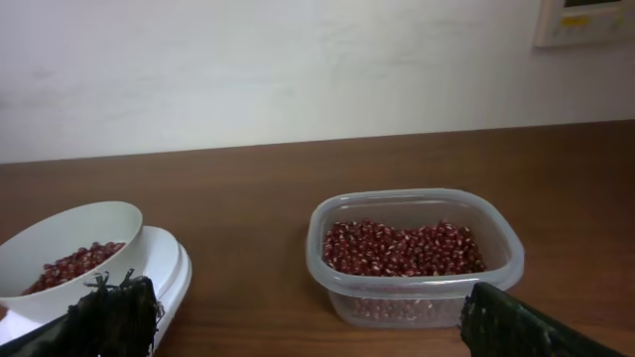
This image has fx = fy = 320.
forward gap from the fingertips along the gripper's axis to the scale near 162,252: 19.0 cm
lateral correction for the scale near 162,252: 15.5 cm left
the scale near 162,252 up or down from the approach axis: down
